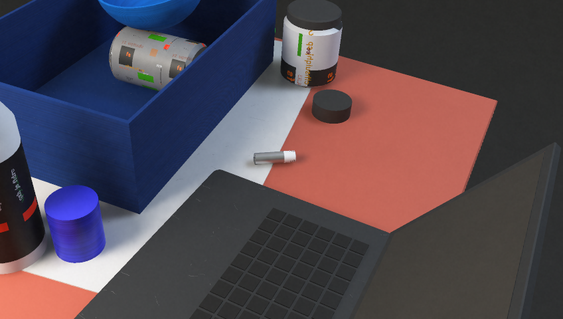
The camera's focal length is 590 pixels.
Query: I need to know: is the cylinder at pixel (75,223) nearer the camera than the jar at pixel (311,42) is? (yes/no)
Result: yes
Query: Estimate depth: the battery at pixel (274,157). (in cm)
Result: 71.0
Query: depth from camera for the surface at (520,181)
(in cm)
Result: 47.7
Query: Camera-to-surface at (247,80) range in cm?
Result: 83.8
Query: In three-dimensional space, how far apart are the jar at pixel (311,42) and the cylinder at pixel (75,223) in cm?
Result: 41.5
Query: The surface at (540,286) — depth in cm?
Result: 148.6
